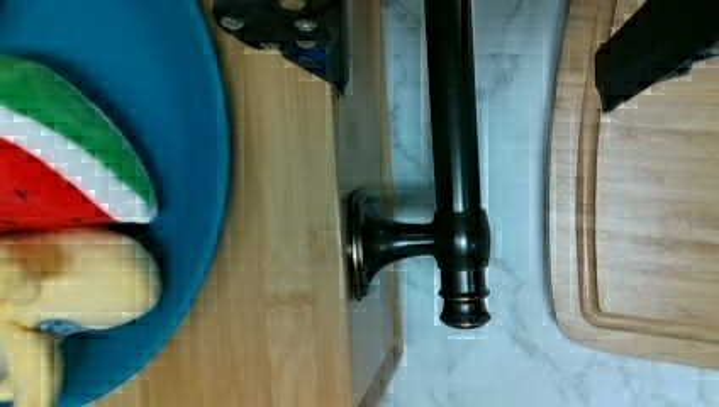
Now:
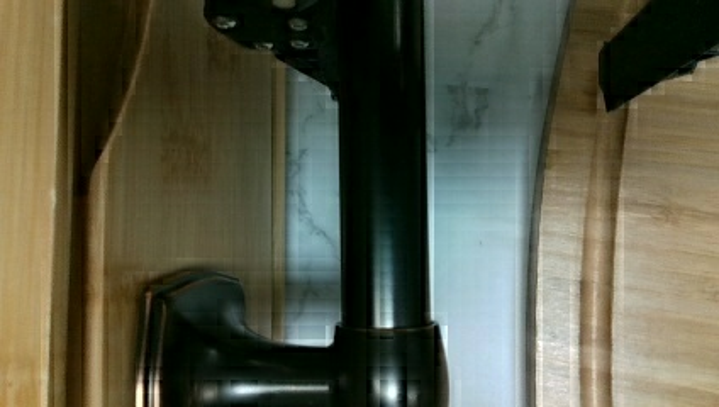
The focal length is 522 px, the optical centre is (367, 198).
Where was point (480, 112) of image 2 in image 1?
[512, 71]
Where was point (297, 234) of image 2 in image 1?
[396, 161]
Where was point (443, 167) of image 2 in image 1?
[489, 109]
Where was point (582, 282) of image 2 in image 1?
[577, 177]
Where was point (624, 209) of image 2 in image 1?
[603, 130]
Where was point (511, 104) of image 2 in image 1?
[532, 64]
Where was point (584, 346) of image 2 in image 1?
[578, 215]
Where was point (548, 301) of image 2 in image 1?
[556, 189]
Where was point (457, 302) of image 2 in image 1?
[500, 195]
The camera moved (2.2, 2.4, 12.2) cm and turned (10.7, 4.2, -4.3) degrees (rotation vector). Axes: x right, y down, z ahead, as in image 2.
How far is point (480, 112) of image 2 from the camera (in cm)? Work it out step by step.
Same point in image 1: (512, 71)
Lens distortion: small
With the camera's turn undone = (512, 71) rotated by (-10.7, -4.2, 4.3) degrees = (473, 181)
Shift in y = 181 - 112 = 69 px
Pixels from centre = 181 - 198 = -17 px
Depth = (focal length · move down - pixels from centre · move ahead) / shift = (522 · 2.4 - (-17) · 12.2) / 69 = (1252.8 - (-207.4)) / 69 = 1460.2 / 69 = 21.2 cm
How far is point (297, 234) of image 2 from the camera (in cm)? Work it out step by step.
Same point in image 1: (396, 161)
Lens distortion: small
With the camera's turn undone = (396, 161) rotated by (-10.7, -4.2, 4.3) degrees = (357, 260)
Shift in x = 357 - 297 = 60 px
Pixels from centre = 357 - 367 = -10 px
Depth = (focal length · move right - pixels from centre · move ahead) / shift = (522 · 2.2 - (-10) · 12.2) / 60 = (1148.4 - (-122)) / 60 = 1270.4 / 60 = 21.2 cm
